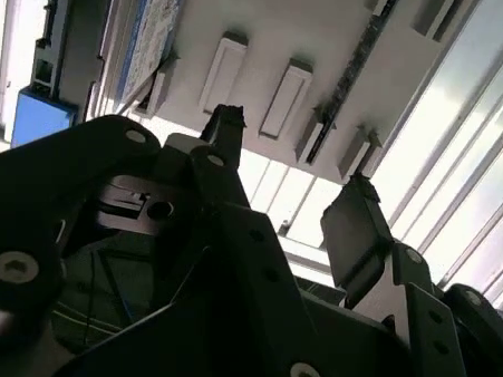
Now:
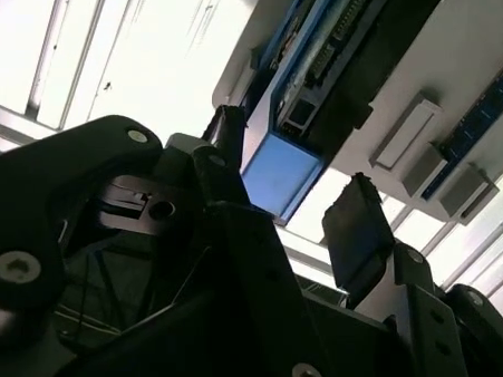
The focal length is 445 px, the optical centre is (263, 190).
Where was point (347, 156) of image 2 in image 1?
hidden
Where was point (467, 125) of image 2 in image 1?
[341, 87]
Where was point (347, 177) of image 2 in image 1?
[245, 152]
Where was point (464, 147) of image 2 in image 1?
[336, 108]
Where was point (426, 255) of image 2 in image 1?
hidden
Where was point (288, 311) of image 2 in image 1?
on the gripper
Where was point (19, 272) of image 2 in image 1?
on the gripper
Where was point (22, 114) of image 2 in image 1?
out of view
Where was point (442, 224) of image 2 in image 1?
hidden
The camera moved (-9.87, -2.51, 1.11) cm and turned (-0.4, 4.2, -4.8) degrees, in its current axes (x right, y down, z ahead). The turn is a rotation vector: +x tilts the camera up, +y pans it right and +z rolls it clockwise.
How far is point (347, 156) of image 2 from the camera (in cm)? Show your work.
Same point in image 1: hidden, so can't triangulate
Estimated depth: about 31.3 cm
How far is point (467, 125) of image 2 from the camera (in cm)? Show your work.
Same point in image 1: (341, 87)
Lens distortion: small
With the camera's turn undone = (341, 87) rotated by (0.4, -4.2, 4.8) degrees = (316, 90)
Parallax in x = 316 - 467 = -151 px
Pixels from centre = 316 - 263 = 53 px
Depth = (focal length * move right - pixels from centre * move ahead) / parallax = (445 * (-9.87) - 53 * 1.11) / (-151) = (-4392.15 - 58.83) / (-151) = -4450.98 / (-151) = 29.5 cm
